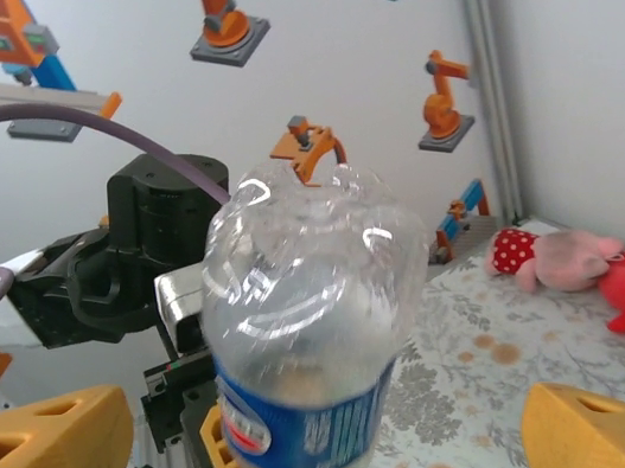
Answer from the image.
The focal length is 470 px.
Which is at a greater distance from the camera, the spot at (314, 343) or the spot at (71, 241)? The spot at (71, 241)
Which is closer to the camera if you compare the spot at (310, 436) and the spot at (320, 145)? The spot at (310, 436)
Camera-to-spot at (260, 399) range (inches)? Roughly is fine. 5 inches
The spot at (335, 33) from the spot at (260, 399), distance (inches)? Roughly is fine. 28 inches
